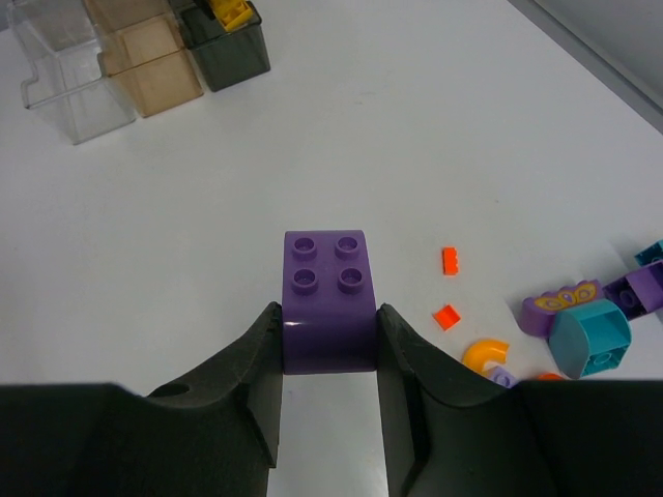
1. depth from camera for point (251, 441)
Approximately 8.1 centimetres
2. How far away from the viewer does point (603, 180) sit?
Approximately 38.2 centimetres
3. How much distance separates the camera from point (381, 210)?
Approximately 38.5 centimetres
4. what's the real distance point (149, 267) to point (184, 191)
Approximately 8.4 centimetres
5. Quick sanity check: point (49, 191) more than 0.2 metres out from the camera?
Yes
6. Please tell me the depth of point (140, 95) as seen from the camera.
Approximately 41.7 centimetres
